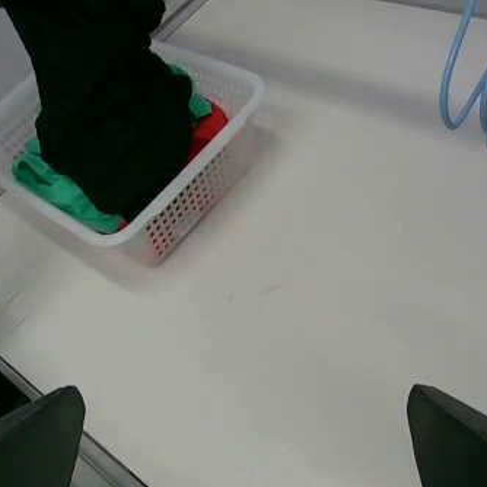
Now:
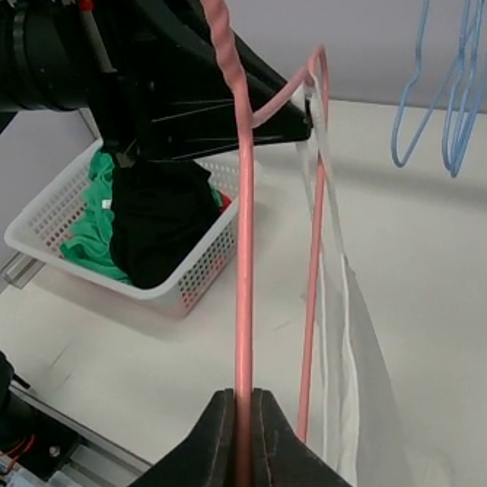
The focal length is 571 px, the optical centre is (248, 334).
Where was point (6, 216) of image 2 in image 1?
out of view
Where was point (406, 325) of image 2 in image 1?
[418, 309]
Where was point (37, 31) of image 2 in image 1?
moved
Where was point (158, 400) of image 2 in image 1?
[114, 364]
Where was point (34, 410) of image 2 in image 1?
out of view
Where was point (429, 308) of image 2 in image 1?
[450, 289]
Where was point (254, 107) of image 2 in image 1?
moved
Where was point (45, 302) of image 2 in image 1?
[10, 228]
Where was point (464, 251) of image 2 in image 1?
out of view
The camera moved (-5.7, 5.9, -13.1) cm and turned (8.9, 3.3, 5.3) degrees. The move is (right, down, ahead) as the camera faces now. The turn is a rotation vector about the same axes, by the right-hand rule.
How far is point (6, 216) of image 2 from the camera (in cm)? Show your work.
In image 1: out of view, so can't triangulate
Depth ~ 97.9 cm
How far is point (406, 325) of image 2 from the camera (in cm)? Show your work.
In image 1: (418, 309)
Lens distortion: small
Without the rotation = (418, 309) rotated by (-8.9, -3.3, -5.3) degrees = (384, 384)
Shift in y = 384 - 325 = 59 px
Pixels from centre = 384 - 334 = 50 px
Depth = (focal length * move down - pixels from centre * move ahead) / shift = (571 * 5.9 - 50 * (-13.1)) / 59 = (3368.9 - (-655)) / 59 = 4023.9 / 59 = 68.2 cm
